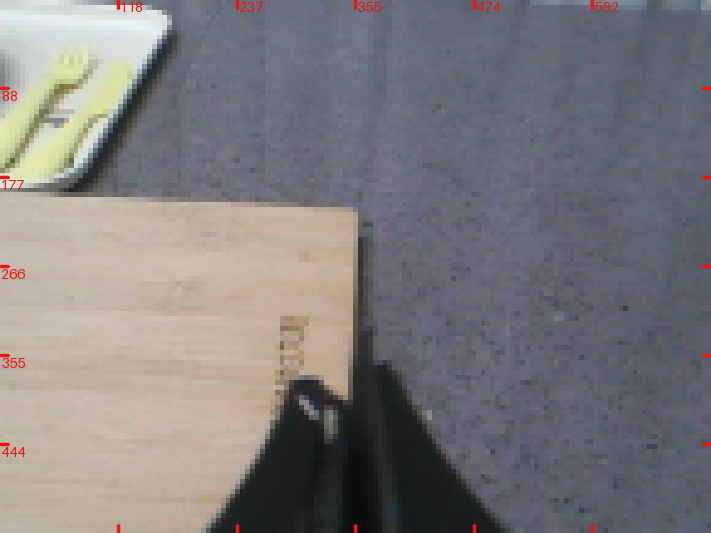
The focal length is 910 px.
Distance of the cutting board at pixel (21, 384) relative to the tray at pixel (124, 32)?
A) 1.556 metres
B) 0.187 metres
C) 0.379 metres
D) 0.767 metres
C) 0.379 metres
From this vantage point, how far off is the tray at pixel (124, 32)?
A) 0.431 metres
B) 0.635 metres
B) 0.635 metres
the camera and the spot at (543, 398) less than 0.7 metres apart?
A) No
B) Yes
B) Yes
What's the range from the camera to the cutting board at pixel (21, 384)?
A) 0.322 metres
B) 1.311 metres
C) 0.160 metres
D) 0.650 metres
A) 0.322 metres
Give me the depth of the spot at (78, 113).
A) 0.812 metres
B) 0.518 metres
B) 0.518 metres
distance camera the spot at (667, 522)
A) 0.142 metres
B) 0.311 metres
B) 0.311 metres
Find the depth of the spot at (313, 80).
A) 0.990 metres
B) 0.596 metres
B) 0.596 metres
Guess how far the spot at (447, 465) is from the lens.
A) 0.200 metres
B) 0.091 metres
B) 0.091 metres
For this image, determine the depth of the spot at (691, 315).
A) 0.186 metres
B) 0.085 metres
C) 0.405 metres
C) 0.405 metres
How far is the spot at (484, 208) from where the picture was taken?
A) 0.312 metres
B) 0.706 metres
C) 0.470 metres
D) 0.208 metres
C) 0.470 metres
